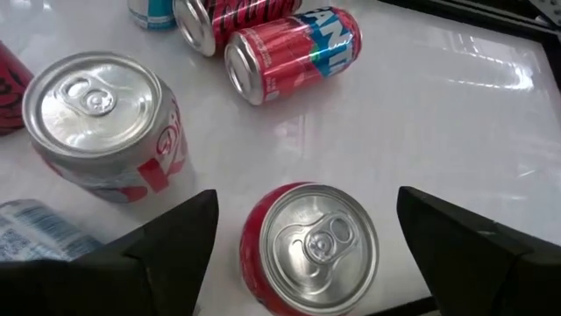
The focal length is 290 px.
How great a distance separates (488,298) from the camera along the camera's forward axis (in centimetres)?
6.8

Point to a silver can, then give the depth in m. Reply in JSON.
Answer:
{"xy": [104, 127], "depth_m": 0.120}

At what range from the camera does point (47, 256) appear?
0.161 m

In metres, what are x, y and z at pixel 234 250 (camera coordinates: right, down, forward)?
(-0.035, 0.074, 0.229)

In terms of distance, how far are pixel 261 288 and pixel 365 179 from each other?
184 mm

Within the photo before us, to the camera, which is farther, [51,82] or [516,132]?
[516,132]

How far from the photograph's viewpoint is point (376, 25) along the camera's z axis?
1.165ft

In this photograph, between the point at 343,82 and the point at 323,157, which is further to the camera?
the point at 343,82

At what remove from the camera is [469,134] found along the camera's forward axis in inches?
12.60

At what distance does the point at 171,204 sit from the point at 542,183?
39.0 cm

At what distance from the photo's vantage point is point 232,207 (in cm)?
24.1

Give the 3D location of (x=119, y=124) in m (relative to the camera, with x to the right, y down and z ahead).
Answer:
(-0.068, -0.015, 0.121)

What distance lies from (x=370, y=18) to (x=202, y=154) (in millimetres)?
271

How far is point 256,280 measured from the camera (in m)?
0.119

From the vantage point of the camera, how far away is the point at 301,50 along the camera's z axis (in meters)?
0.239

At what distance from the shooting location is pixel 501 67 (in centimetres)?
37.3

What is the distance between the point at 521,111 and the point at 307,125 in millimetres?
282

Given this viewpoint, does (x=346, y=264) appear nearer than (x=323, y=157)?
Yes
